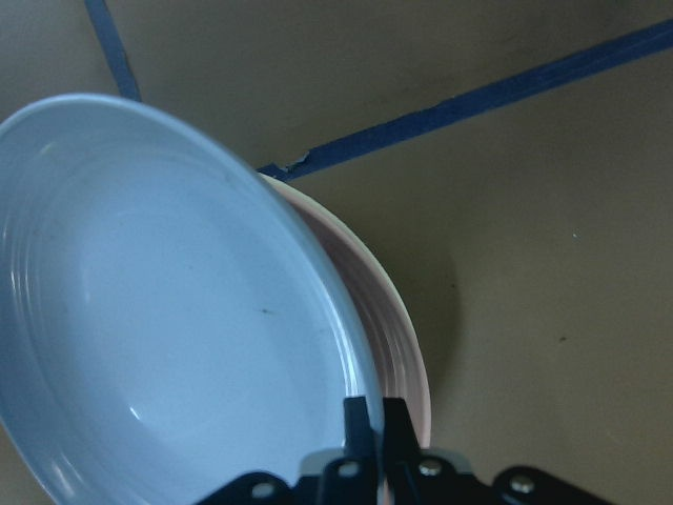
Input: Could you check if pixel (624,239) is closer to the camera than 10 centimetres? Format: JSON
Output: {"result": false}
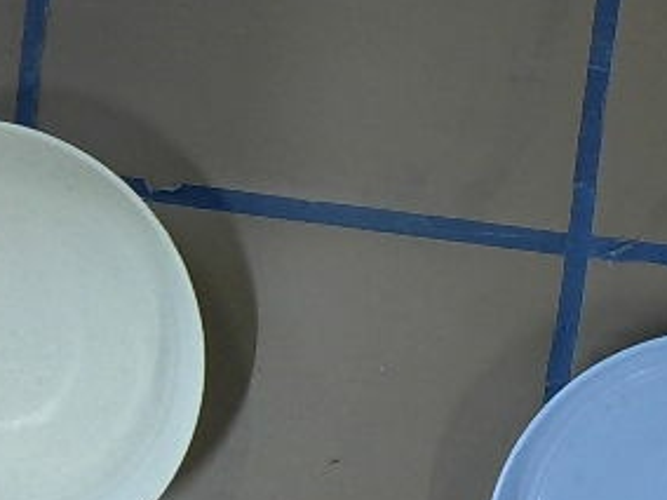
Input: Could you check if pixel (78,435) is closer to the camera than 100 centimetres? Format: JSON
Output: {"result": true}
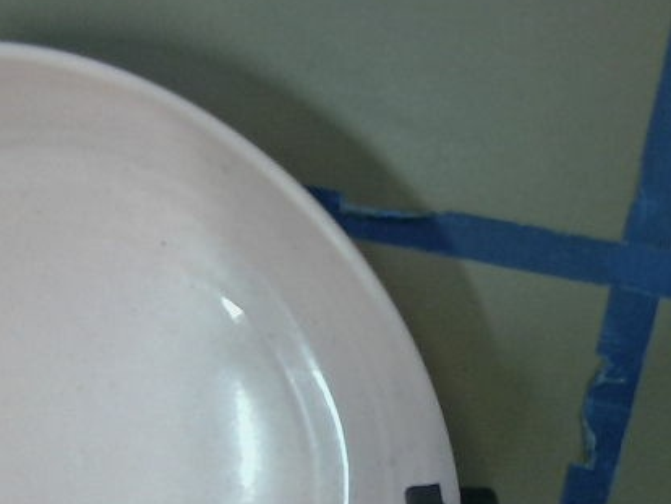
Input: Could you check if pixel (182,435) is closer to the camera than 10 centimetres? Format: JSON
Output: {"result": false}
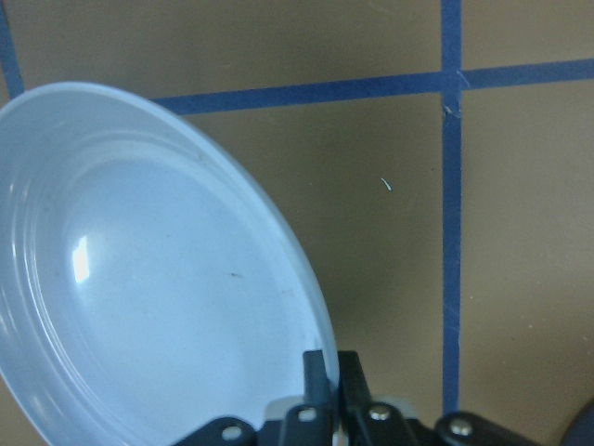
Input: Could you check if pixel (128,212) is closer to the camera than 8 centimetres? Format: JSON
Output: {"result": false}
